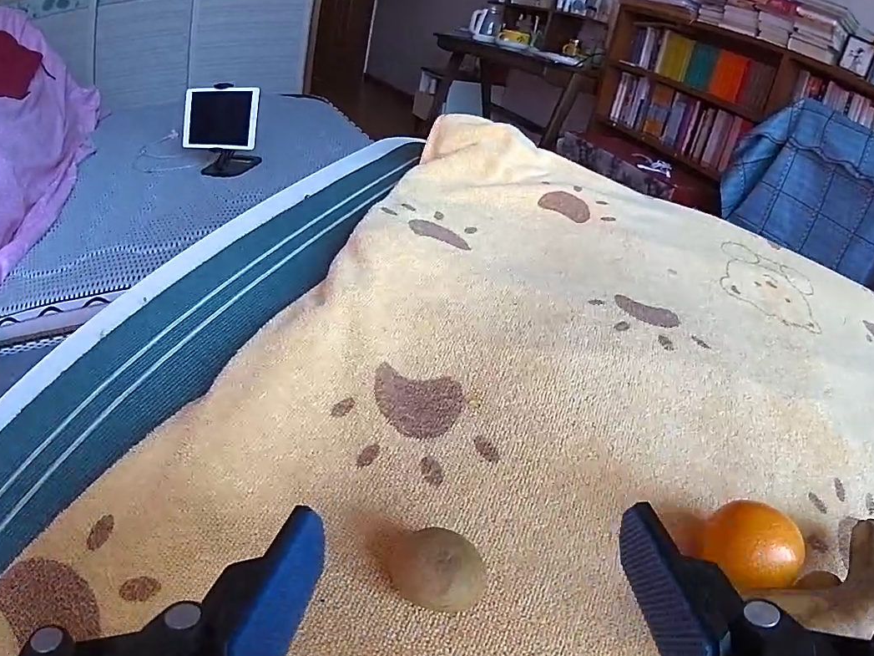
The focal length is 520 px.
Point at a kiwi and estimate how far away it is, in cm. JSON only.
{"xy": [436, 568], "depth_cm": 14.1}
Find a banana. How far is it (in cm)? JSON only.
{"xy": [861, 577], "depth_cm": 13.4}
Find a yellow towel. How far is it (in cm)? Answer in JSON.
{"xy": [560, 344], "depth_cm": 25.2}
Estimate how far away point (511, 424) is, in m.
0.217
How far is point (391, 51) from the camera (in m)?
4.058
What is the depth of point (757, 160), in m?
1.180
